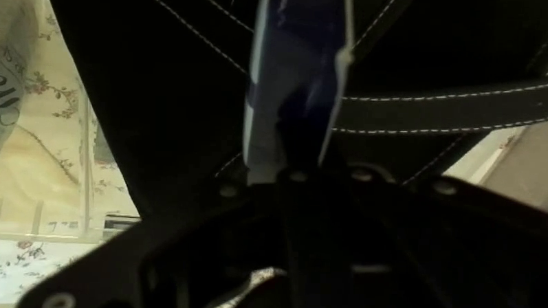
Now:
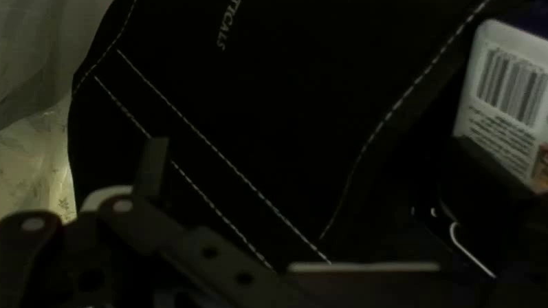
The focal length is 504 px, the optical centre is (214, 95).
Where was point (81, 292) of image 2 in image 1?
on the gripper
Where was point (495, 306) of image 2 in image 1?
on the gripper
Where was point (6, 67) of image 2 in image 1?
out of view
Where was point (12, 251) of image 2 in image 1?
on the gripper
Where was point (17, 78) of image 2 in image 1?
out of view
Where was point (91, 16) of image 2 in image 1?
out of view
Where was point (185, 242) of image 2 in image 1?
on the gripper
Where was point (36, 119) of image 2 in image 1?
out of view
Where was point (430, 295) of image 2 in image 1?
on the gripper
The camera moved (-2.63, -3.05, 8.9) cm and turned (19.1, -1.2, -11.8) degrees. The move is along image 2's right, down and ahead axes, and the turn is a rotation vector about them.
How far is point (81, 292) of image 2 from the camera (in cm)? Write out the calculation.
Same point in image 1: it moves with the camera, so can't triangulate
Depth ≈ 11.3 cm
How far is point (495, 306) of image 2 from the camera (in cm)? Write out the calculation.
Same point in image 1: it moves with the camera, so can't triangulate
Depth ≈ 7.6 cm
